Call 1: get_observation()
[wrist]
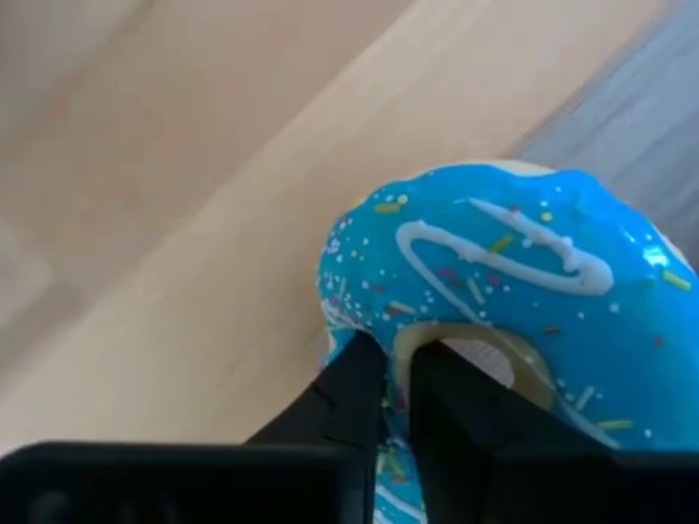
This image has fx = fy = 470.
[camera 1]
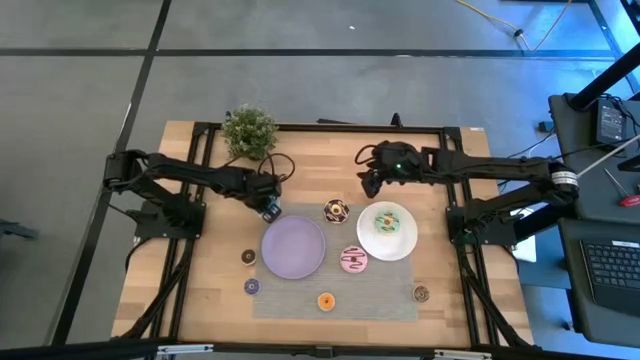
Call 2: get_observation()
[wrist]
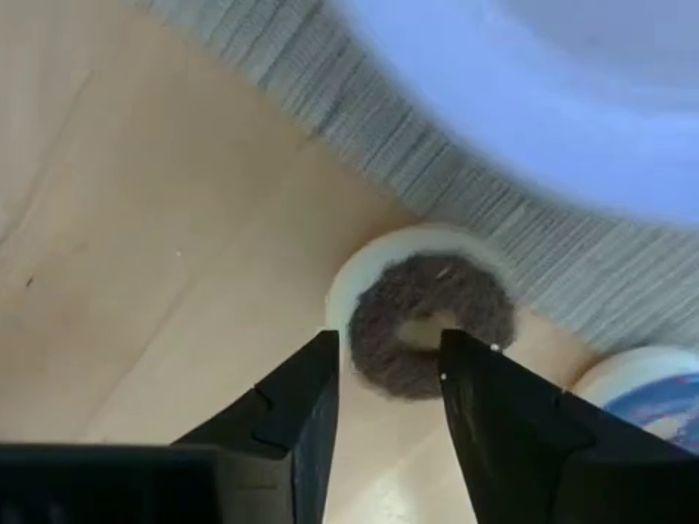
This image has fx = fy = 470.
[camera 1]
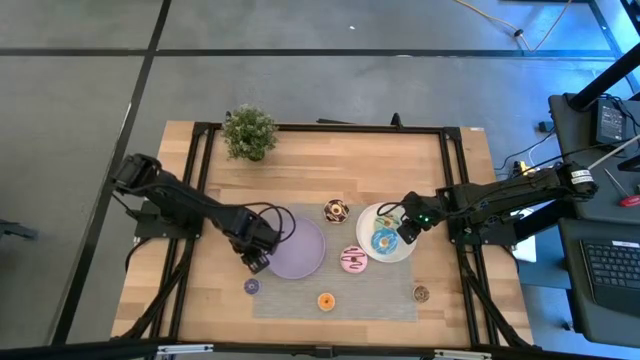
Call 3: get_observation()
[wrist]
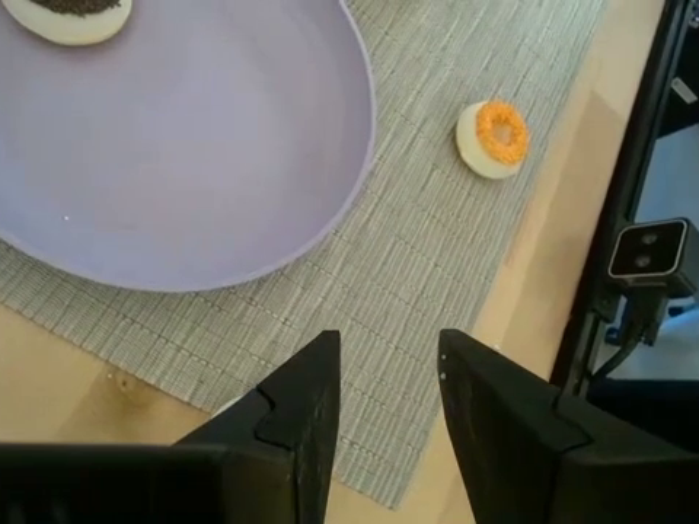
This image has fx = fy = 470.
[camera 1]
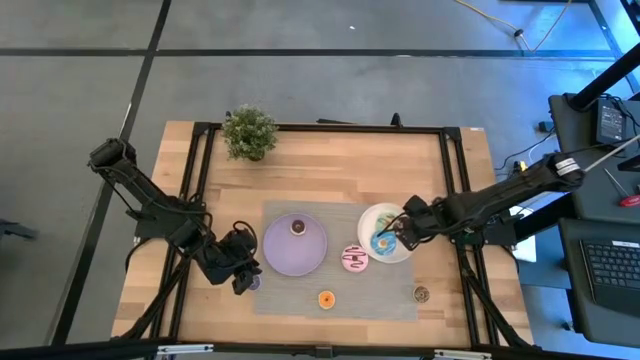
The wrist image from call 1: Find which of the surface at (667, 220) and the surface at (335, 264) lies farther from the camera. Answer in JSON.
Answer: {"estimate": "surface at (667, 220)"}
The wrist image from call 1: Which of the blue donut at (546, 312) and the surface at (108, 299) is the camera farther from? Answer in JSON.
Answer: {"estimate": "surface at (108, 299)"}
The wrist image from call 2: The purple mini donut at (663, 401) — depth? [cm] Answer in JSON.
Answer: {"estimate_cm": 12.9}
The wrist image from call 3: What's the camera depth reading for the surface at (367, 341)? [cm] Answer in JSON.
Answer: {"estimate_cm": 24.1}
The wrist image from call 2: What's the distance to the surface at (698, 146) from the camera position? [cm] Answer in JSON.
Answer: {"estimate_cm": 10.1}
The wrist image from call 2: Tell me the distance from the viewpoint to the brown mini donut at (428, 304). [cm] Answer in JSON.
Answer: {"estimate_cm": 11.5}
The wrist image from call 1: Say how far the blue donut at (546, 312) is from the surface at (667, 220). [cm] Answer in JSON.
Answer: {"estimate_cm": 7.7}
